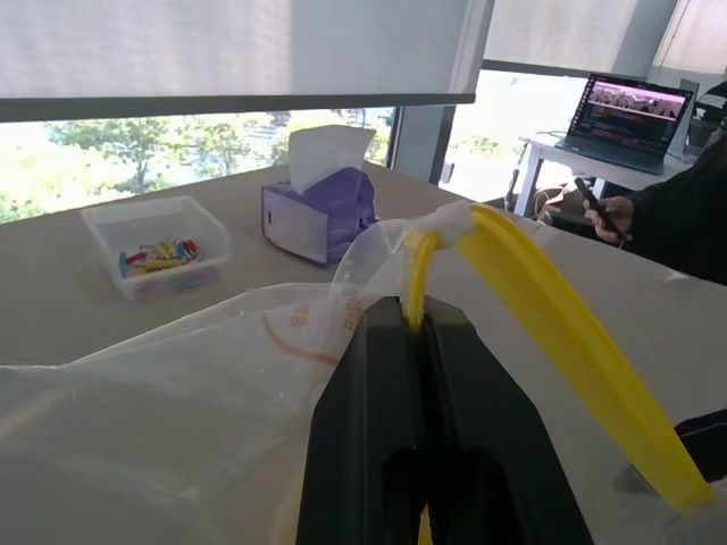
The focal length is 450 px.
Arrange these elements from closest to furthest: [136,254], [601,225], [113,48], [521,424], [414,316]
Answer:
[521,424], [414,316], [136,254], [113,48], [601,225]

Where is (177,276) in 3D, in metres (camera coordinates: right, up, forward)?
(-0.164, 0.001, 0.401)

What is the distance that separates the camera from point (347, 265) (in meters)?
0.14

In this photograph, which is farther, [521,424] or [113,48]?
[113,48]

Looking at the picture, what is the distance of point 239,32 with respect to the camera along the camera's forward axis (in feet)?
2.44

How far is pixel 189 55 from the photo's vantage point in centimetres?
70.8

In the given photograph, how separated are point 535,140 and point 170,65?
3.644 ft

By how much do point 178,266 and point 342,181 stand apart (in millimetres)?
184

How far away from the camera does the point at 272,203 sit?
0.47m

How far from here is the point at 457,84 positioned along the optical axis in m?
1.22

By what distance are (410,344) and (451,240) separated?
0.095ft

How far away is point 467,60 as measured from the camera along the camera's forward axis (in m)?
1.21

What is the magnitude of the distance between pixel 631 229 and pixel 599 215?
9.4 centimetres

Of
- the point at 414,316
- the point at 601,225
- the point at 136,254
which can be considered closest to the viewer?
the point at 414,316

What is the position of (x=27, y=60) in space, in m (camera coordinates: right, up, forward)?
(-0.426, 0.280, 0.566)

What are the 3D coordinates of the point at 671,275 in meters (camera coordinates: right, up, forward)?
(0.388, 0.003, 0.544)

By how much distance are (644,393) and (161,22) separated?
777mm

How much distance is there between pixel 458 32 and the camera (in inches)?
44.40

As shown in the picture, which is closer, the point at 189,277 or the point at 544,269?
the point at 544,269

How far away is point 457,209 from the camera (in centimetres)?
9.3

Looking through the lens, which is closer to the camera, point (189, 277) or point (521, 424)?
point (521, 424)

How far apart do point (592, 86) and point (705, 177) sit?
817 millimetres

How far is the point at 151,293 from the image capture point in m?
0.38
